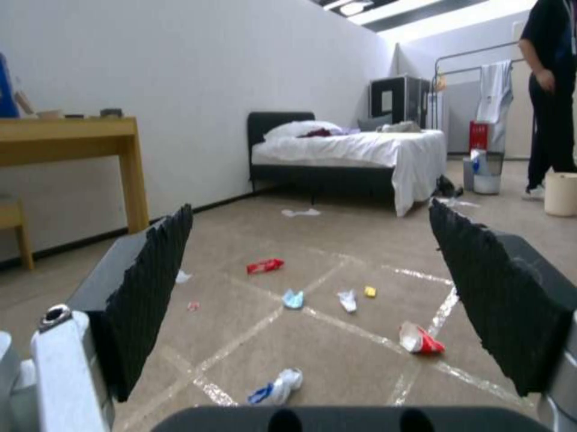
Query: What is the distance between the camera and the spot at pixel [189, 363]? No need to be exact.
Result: 108 cm
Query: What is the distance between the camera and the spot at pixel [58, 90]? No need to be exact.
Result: 223 cm
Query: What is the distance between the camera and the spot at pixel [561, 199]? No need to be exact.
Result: 222 cm
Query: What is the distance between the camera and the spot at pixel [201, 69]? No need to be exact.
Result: 313 cm
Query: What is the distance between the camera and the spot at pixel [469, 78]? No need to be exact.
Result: 587 cm
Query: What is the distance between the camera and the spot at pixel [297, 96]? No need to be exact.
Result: 435 cm
